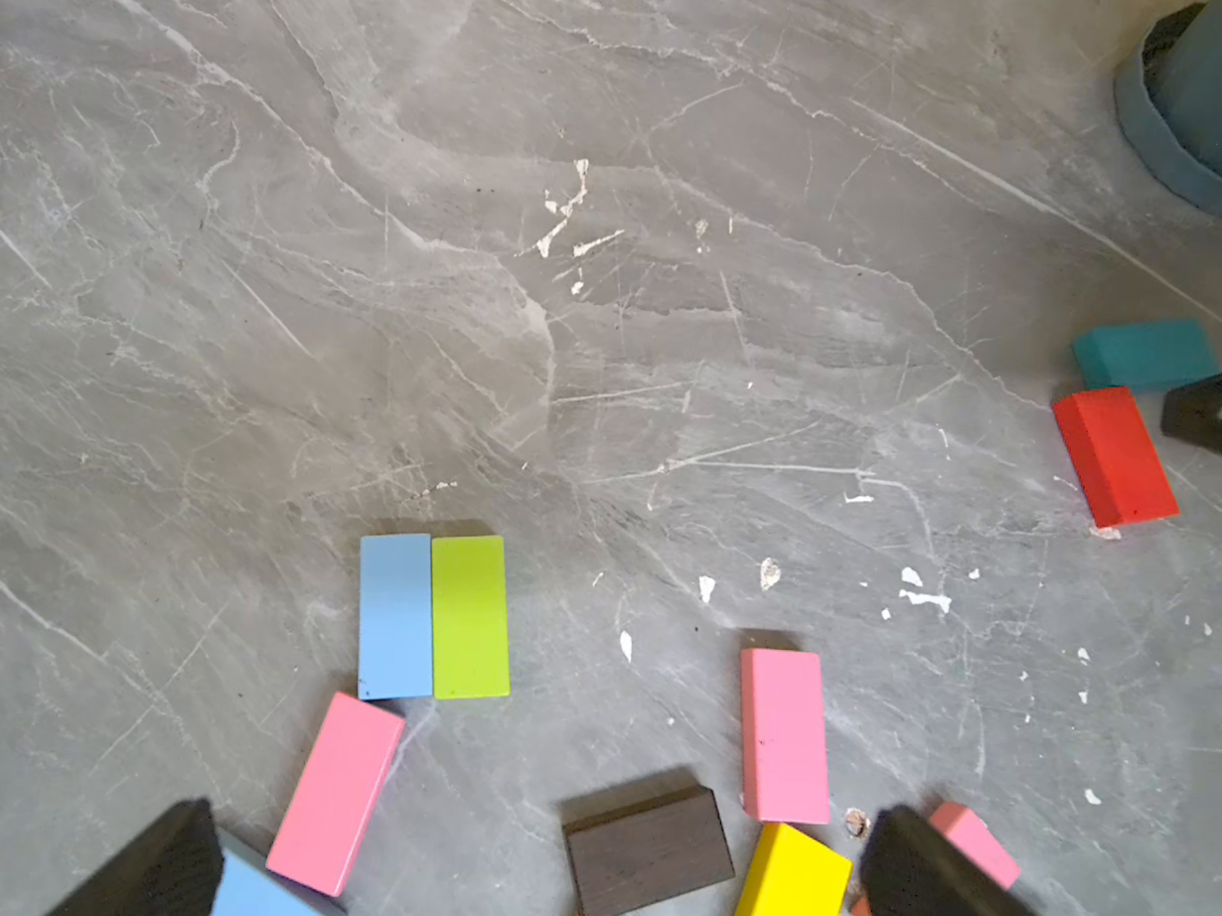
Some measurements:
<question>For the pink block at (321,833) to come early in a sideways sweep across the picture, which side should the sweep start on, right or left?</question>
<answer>Left.</answer>
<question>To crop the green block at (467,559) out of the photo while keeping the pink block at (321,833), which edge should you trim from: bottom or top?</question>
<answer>Top.</answer>
